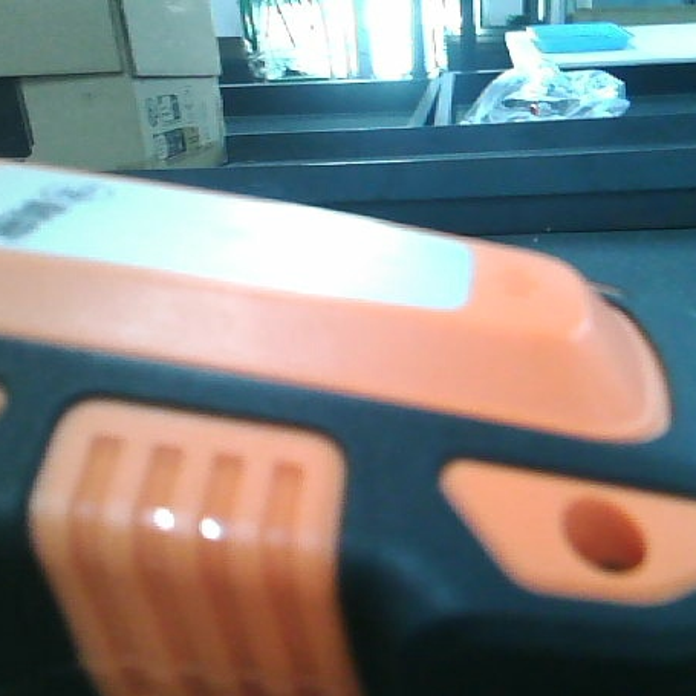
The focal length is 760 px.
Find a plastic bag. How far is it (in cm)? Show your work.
Location: (539, 92)
Opposite edges: (482, 94), (624, 87)
Size in the image = √((624 - 482)² + (94 - 87)²) = 142 px
Actual size ≈ 26.9 cm
Distance from the camera = focal length · actual size / size in the image = 760 · 26.9 / 142 = 144.0 cm
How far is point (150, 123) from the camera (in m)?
0.780
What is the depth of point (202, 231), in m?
0.084
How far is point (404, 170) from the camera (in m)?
0.734
